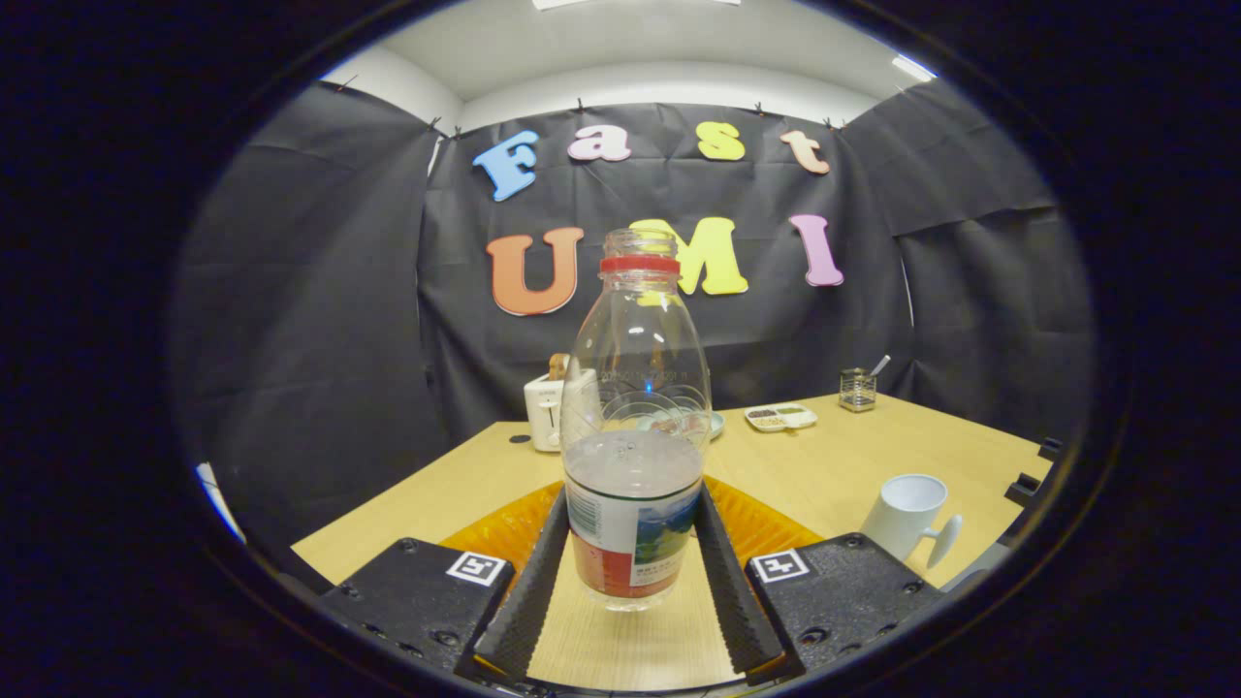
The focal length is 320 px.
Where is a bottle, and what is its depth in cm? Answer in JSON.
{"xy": [635, 400], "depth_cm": 10.4}
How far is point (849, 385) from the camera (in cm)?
69.0
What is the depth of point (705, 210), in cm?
90.5
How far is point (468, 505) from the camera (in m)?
0.388
